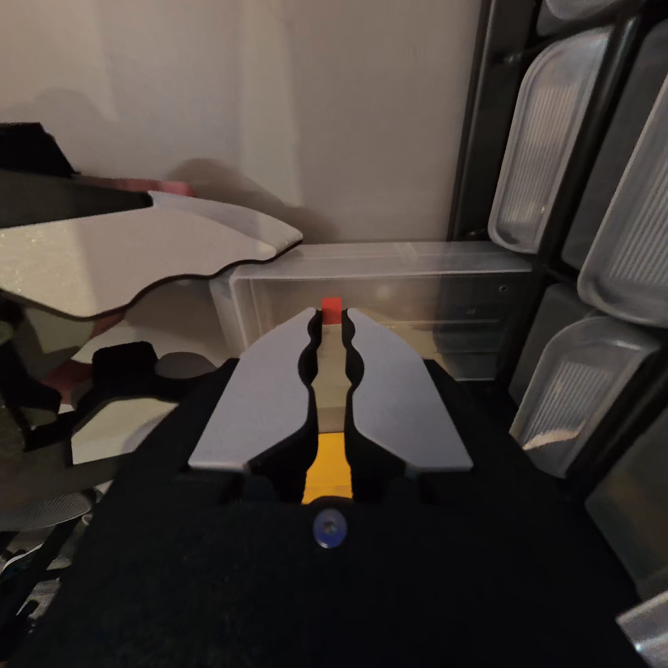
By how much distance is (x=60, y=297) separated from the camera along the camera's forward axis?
78 mm

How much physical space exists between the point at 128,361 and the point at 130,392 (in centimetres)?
2.4

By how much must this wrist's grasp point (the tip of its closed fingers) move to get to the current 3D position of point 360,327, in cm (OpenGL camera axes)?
(1.1, -0.7, 3.2)

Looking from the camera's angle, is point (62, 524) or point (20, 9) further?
point (62, 524)

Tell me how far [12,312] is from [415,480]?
11.6cm

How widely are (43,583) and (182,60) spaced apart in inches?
124.41

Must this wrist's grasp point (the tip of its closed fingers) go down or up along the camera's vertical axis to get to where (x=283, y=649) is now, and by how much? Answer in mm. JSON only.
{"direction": "down", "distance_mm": 52}

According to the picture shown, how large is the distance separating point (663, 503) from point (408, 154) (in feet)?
0.477

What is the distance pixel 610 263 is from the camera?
2.38 inches

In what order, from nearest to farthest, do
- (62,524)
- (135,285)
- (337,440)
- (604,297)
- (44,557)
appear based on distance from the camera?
(604,297) → (135,285) → (337,440) → (44,557) → (62,524)

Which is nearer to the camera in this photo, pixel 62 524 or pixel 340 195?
pixel 340 195

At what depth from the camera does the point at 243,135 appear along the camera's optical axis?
12.7 cm

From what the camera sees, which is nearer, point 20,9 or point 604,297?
point 604,297

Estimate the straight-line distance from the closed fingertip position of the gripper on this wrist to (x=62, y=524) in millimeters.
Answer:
2397

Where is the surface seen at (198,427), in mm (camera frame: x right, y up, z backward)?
(-34, -24, -71)

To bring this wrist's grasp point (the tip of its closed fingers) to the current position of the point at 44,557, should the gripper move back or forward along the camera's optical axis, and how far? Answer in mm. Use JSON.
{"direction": "forward", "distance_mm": 1346}

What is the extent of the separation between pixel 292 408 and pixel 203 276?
0.056 metres

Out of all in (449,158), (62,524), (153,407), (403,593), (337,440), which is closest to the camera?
(403,593)

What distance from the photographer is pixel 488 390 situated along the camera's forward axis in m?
0.128

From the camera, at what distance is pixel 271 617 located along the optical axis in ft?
0.131

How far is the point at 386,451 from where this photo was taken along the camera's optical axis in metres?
0.066

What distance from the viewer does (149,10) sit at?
0.345 feet

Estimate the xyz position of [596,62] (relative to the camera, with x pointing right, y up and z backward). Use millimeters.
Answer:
(66, 68, -70)

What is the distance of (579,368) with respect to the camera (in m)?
0.074

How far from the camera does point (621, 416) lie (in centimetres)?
7.0

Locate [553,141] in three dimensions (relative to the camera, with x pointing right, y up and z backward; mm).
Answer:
(64, 56, -82)

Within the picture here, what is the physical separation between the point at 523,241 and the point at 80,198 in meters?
0.133
